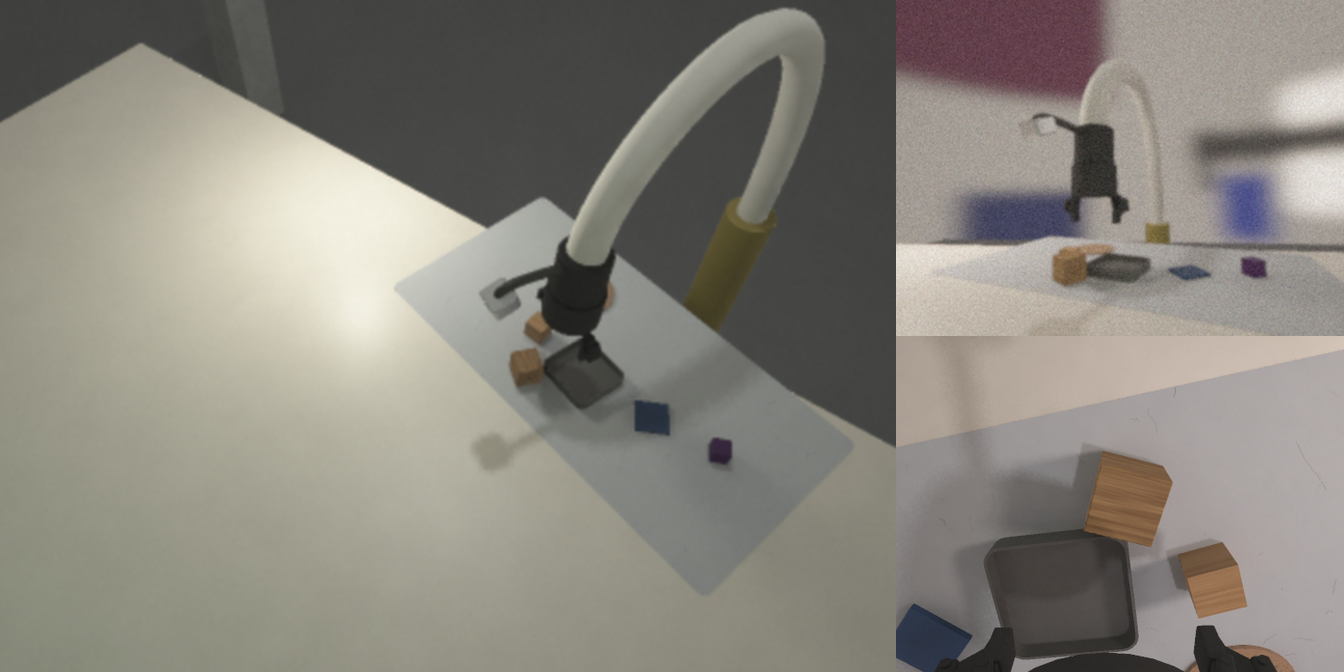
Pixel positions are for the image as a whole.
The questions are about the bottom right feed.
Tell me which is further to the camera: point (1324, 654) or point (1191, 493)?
point (1324, 654)

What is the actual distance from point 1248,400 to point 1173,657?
0.645 feet

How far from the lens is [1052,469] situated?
0.729 ft

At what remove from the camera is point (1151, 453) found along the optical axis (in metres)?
0.221

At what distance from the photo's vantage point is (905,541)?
23.7cm

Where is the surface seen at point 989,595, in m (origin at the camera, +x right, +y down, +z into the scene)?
(-0.097, 0.068, 0.253)

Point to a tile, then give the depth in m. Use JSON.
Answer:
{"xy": [926, 640], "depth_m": 0.259}

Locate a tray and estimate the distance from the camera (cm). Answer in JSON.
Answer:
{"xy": [1063, 593], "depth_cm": 25.0}

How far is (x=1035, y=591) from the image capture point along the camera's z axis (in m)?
0.249

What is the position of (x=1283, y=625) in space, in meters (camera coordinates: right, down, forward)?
(0.122, 0.092, 0.267)

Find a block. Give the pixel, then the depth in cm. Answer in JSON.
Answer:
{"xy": [1128, 499], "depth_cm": 18.8}

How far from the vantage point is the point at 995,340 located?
0.647ft

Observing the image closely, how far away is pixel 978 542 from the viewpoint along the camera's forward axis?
238 millimetres

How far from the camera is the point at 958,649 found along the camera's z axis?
0.262 m

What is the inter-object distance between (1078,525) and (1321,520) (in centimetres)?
16.2

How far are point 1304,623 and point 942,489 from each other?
0.277 m

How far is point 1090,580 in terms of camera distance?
247mm

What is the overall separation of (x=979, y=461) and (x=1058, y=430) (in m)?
0.056
